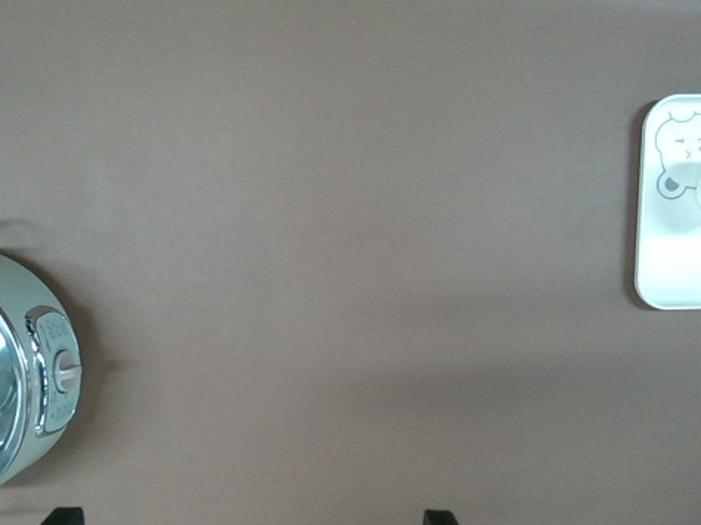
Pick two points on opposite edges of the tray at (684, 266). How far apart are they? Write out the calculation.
Physical size ≈ 22.2 cm
Opposite edges: (695, 95), (695, 308)
Size in the image = 308 - 95 = 213 px
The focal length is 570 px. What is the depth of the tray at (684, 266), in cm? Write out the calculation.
Distance from the camera = focal length · physical size / size in the image = 570 · 22.2 / 213 = 59.4 cm
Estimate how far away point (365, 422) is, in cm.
63.0
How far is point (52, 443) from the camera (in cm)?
57.9
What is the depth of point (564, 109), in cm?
59.4
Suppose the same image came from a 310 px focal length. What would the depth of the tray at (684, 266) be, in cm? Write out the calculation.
Distance from the camera = focal length · physical size / size in the image = 310 · 22.2 / 213 = 32.3 cm
